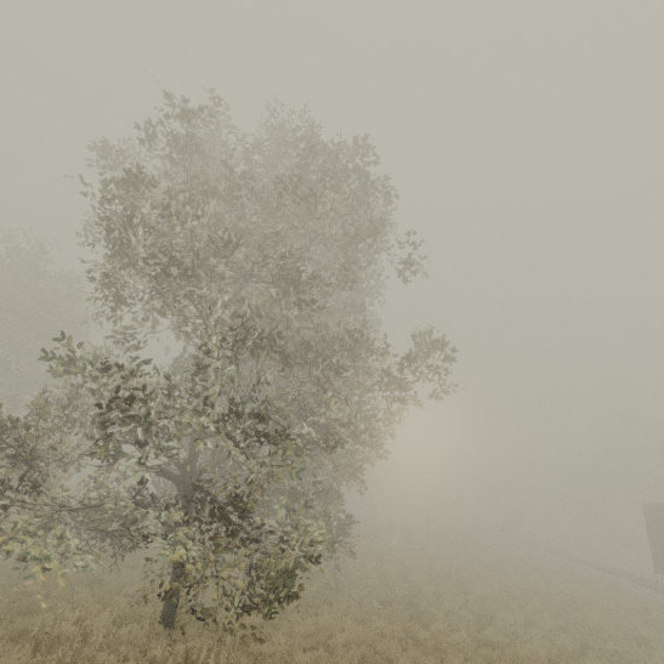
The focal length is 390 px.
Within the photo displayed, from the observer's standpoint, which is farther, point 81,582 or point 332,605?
point 332,605

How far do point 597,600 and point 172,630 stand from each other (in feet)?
70.8

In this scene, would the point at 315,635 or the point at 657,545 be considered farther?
the point at 657,545

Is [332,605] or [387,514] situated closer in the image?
[332,605]

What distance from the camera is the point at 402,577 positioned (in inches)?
850

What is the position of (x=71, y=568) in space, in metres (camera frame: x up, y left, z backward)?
(-8.71, 9.68, -14.87)

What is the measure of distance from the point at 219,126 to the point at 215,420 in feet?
32.4

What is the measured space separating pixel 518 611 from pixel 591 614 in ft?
11.2

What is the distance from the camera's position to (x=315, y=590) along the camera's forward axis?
15583 mm

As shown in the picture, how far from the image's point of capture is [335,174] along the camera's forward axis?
35.0 ft

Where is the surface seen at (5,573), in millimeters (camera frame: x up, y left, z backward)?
(-7757, 10569, -13003)

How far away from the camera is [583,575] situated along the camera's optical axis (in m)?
28.8

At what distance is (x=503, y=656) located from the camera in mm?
10940

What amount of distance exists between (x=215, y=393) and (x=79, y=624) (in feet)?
24.0

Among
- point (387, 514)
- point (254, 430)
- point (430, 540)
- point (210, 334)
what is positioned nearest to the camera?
point (210, 334)

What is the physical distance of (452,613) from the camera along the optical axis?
15.6 meters

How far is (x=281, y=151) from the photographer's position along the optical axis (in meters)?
13.9

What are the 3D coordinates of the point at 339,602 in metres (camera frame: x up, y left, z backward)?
(-10.14, -0.28, -15.00)

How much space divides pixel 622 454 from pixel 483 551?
28006mm

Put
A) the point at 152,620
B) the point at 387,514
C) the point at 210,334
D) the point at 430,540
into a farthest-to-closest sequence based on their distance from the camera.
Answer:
the point at 387,514 → the point at 430,540 → the point at 152,620 → the point at 210,334

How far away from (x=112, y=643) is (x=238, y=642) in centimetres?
293

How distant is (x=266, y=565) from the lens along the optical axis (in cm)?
791
